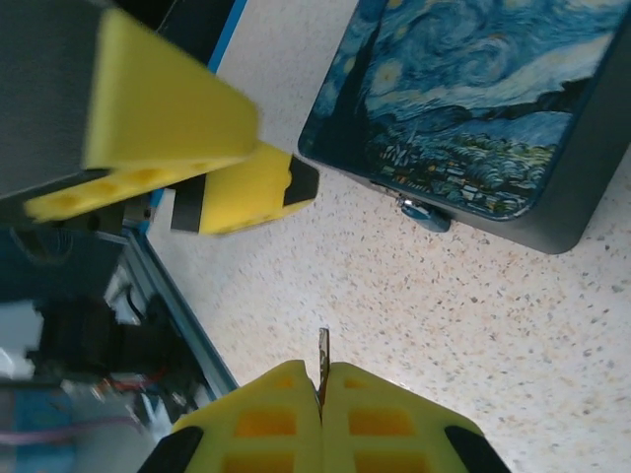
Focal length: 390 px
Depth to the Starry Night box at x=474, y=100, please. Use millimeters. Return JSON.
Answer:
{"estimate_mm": 183}
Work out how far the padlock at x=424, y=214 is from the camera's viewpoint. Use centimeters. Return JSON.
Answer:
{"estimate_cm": 24.4}
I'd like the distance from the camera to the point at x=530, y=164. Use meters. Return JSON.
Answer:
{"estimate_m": 0.157}
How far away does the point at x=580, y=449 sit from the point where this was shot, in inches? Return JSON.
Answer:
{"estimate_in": 7.1}
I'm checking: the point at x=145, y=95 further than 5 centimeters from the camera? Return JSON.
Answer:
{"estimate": true}
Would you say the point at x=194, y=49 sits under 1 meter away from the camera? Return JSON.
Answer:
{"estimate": true}
